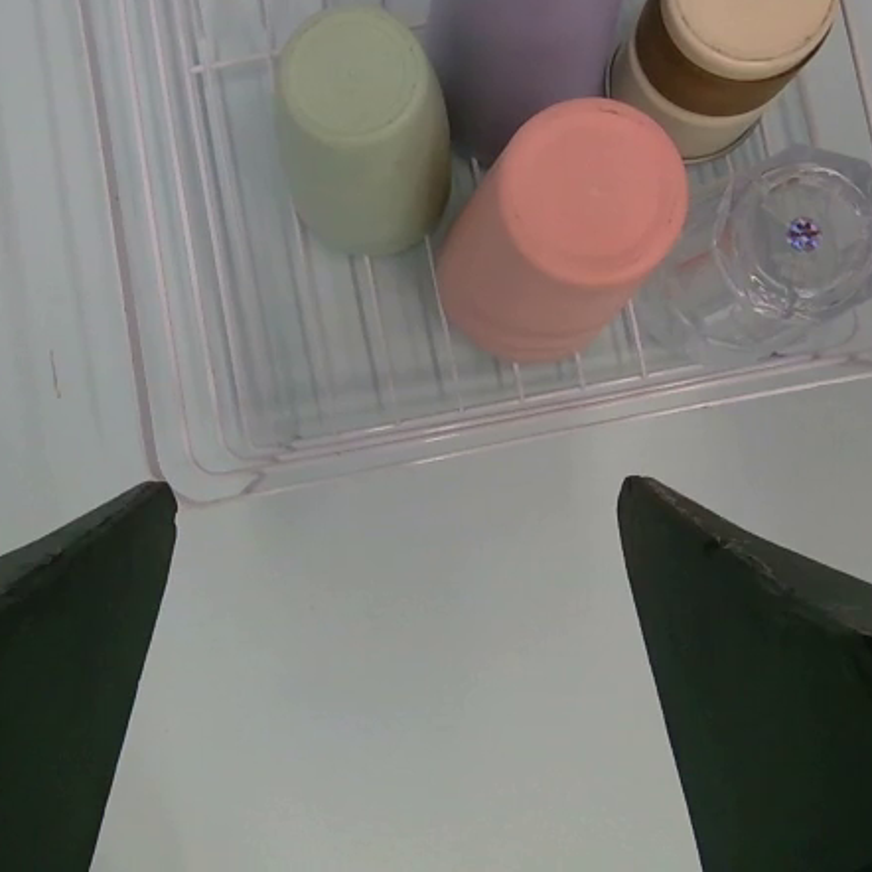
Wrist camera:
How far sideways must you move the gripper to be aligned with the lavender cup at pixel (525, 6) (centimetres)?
right 4.3 centimetres
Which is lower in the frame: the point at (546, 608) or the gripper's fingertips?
the point at (546, 608)
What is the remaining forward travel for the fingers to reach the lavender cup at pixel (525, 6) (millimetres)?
about 183 millimetres
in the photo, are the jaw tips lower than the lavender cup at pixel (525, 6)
yes
